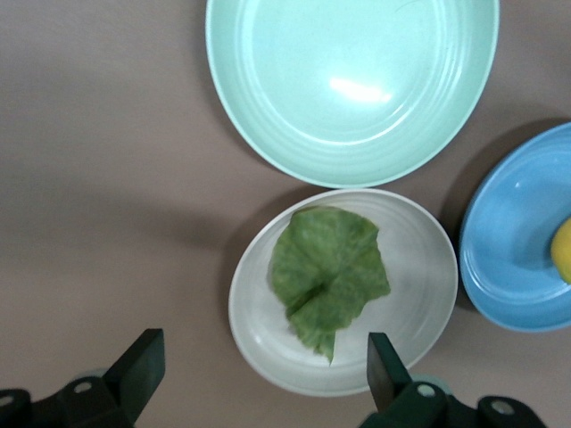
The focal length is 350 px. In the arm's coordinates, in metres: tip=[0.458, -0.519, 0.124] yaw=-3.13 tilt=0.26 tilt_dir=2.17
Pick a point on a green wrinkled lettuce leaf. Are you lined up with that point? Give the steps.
Green wrinkled lettuce leaf: at (327, 269)
Spot straight below the gripper: (254, 256)
Gap right in the picture ≈ 0.056 m
Gap up in the picture ≈ -0.011 m
Picture right, in the arm's axes = (cos(yaw), sin(yaw)) = (cos(-3.13), sin(-3.13)) = (-1.000, -0.012)
Picture up, in the arm's axes = (-sin(yaw), cos(yaw)) = (0.012, -1.000)
Move = gap right × picture right + gap up × picture up = 0.056 × (-1.000, -0.012) + (-0.011) × (0.012, -1.000) = (-0.056, 0.010) m
Goal = tip + move = (0.458, -0.519) + (-0.056, 0.010) = (0.402, -0.509) m
Distance to move = √((-0.056)² + 0.010²) = 0.057 m
Lined up (within 0.02 m)? 0.057 ≥ 0.02, so no
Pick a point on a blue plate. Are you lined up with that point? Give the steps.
Blue plate: at (514, 284)
Spot straight below the gripper: (254, 256)
Gap right in the picture ≈ 0.250 m
Gap up in the picture ≈ -0.058 m
Picture right, in the arm's axes = (cos(yaw), sin(yaw)) = (cos(-3.13), sin(-3.13)) = (-1.000, -0.012)
Picture up, in the arm's axes = (-sin(yaw), cos(yaw)) = (0.012, -1.000)
Move = gap right × picture right + gap up × picture up = 0.250 × (-1.000, -0.012) + (-0.058) × (0.012, -1.000) = (-0.251, 0.055) m
Goal = tip + move = (0.458, -0.519) + (-0.251, 0.055) = (0.207, -0.464) m
Distance to move = √((-0.251)² + 0.055²) = 0.257 m
Lined up (within 0.02 m)? 0.257 ≥ 0.02, so no
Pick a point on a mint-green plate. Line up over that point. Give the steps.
Mint-green plate: at (348, 93)
Spot straight below the gripper: (254, 256)
Gap right in the picture ≈ 0.075 m
Gap up in the picture ≈ 0.120 m
Picture right, in the arm's axes = (cos(yaw), sin(yaw)) = (cos(-3.13), sin(-3.13)) = (-1.000, -0.012)
Picture up, in the arm's axes = (-sin(yaw), cos(yaw)) = (0.012, -1.000)
Move = gap right × picture right + gap up × picture up = 0.075 × (-1.000, -0.012) + 0.120 × (0.012, -1.000) = (-0.074, -0.121) m
Goal = tip + move = (0.458, -0.519) + (-0.074, -0.121) = (0.384, -0.640) m
Distance to move = √((-0.074)² + (-0.121)²) = 0.142 m
Already lined up (within 0.02 m)? 0.142 ≥ 0.02, so no
